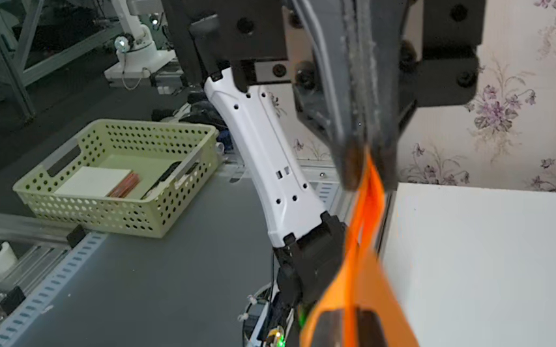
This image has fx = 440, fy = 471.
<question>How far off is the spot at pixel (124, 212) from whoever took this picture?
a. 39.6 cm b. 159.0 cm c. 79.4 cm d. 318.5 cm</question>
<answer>c</answer>
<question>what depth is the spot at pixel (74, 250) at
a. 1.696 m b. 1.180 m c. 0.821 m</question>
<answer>c</answer>
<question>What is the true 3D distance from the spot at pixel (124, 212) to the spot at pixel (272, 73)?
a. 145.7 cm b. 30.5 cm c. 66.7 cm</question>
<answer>c</answer>
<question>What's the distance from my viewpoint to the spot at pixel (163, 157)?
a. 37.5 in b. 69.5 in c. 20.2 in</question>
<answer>a</answer>
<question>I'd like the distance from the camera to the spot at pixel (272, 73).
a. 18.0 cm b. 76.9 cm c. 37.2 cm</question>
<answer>a</answer>
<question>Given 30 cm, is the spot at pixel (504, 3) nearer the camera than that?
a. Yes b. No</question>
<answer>b</answer>
